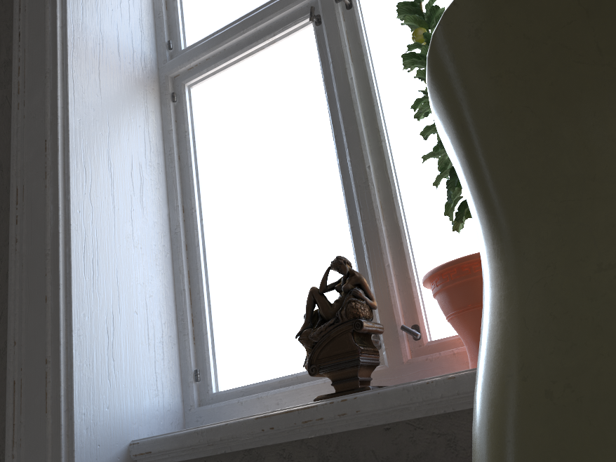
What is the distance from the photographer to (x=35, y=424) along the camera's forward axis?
152 cm

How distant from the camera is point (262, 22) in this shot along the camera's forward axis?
1955mm

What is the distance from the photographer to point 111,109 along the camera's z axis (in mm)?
1912

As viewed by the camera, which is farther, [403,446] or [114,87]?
[114,87]

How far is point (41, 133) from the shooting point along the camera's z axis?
1766mm

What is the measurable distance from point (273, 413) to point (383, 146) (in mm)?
736

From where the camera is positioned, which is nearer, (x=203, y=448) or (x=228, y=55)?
(x=203, y=448)

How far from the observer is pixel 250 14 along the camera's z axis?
6.65 feet

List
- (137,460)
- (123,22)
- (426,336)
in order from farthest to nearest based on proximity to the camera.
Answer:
(123,22), (137,460), (426,336)

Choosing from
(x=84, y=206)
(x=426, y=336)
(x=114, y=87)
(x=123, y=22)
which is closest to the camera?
(x=426, y=336)

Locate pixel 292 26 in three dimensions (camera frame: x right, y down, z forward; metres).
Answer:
(-0.05, -0.64, 1.92)

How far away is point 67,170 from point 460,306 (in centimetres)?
112

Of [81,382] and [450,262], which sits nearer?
[450,262]

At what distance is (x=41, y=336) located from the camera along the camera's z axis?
1.58m

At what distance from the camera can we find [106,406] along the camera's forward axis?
158 cm

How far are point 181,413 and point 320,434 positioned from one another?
583 millimetres

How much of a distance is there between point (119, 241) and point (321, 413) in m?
0.81

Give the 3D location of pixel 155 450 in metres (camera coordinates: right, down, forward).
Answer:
(-0.37, 0.54, 1.55)

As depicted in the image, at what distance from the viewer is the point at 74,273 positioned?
161 cm

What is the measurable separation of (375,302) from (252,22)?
1043mm

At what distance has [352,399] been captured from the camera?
1289mm

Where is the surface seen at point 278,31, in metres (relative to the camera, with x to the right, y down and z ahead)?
(-0.09, -0.63, 1.95)

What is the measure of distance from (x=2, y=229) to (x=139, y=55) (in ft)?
2.37
